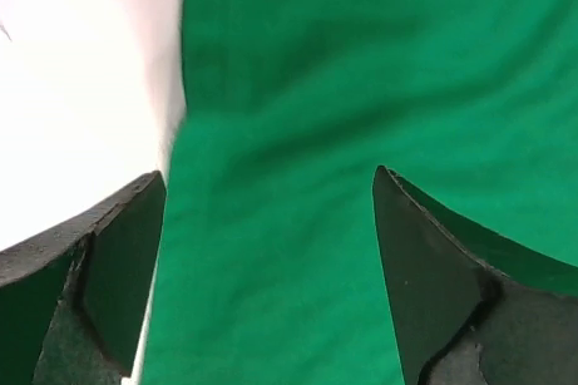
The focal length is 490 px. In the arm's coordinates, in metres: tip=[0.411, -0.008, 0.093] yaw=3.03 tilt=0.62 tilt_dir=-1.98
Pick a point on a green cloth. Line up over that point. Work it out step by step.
Green cloth: at (428, 0)
Spot straight below the gripper: (233, 116)
Gap right in the image ≈ 0.091 m
Gap up in the image ≈ 0.048 m
Image right, in the arm's axes = (cos(yaw), sin(yaw)) = (cos(3.03), sin(3.03)) = (-0.994, 0.111)
Image up, in the arm's axes = (-sin(yaw), cos(yaw)) = (-0.111, -0.994)
Move = gap right · image right + gap up · image up = 0.091 · (-0.994, 0.111) + 0.048 · (-0.111, -0.994) = (-0.096, -0.038) m
Goal = tip + move = (0.411, -0.008) + (-0.096, -0.038) = (0.315, -0.046) m
Length of the move = √((-0.096)² + (-0.038)²) = 0.103 m
Already lined up (within 0.02 m)? 0.103 ≥ 0.02, so no
